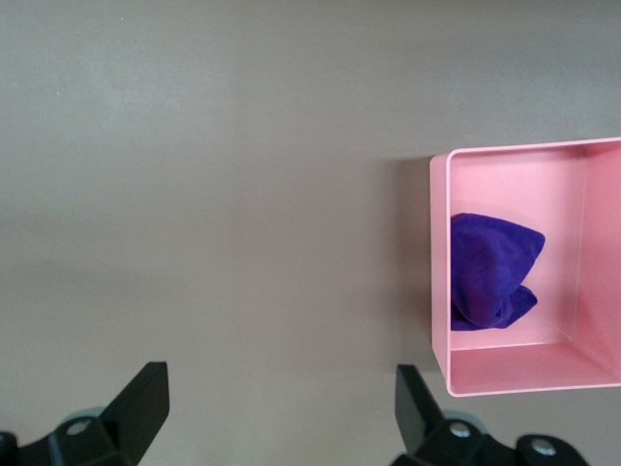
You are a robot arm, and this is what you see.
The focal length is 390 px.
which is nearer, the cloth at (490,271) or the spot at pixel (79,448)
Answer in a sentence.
The nearer to the camera, of the cloth at (490,271) and the spot at pixel (79,448), is the spot at pixel (79,448).

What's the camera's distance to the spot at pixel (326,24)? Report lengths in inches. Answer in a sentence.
The camera sees the spot at pixel (326,24) at a depth of 20 inches.

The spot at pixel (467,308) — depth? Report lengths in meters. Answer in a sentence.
Seen from the camera, the spot at pixel (467,308) lies at a depth of 0.54 meters.

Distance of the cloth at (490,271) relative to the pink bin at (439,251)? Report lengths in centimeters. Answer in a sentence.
Measured in 3D, the distance from the pink bin at (439,251) to the cloth at (490,271) is 7 centimeters.

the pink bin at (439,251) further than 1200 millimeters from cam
No.

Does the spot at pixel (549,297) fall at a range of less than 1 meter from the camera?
Yes.

